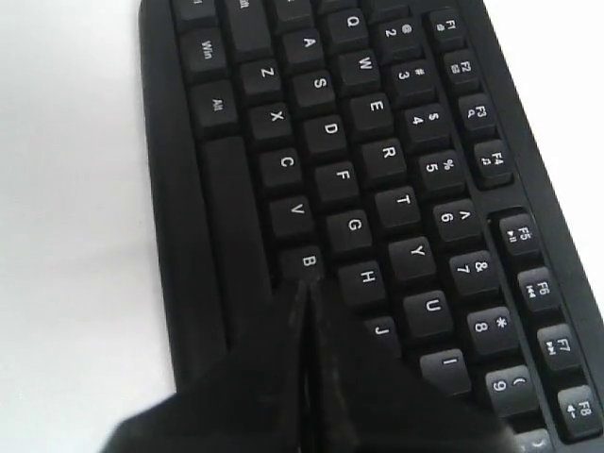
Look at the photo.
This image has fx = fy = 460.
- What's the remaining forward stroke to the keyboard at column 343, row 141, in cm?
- 6.9cm.
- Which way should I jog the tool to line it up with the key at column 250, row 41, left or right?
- Left.
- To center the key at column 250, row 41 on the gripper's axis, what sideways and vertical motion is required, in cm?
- 2.1cm left / 7.0cm up.
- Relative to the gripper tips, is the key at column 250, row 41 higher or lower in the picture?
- Higher.
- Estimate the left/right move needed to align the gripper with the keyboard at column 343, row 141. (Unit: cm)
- 1.5cm right.
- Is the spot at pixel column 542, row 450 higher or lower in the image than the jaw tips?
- Lower.
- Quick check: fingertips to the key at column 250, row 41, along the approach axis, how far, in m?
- 0.094m.
